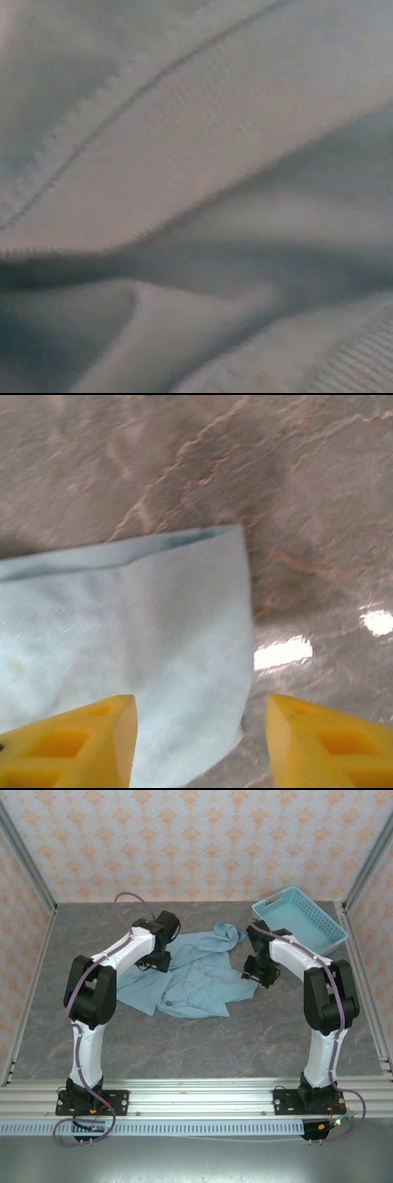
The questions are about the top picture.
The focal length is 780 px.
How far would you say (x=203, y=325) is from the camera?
113mm

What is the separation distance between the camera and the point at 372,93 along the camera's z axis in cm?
11.2

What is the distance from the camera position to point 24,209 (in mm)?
115

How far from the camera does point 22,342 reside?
115mm

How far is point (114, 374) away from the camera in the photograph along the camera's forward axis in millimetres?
110

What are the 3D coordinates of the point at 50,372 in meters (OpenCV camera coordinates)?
(-0.022, 0.027, 0.114)

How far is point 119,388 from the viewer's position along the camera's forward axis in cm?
11.0

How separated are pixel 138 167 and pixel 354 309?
3.7 cm

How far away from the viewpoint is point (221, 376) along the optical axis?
107mm

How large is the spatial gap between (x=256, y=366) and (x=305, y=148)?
3.1 cm

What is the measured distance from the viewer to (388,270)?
0.121m

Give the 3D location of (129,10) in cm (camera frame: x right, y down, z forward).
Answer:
(-1.0, -2.6, 11.4)

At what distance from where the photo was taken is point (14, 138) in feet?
0.380

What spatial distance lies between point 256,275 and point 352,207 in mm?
17

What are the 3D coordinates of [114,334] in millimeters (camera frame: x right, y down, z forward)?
(-12, 20, 113)

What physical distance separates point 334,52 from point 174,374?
0.050 metres
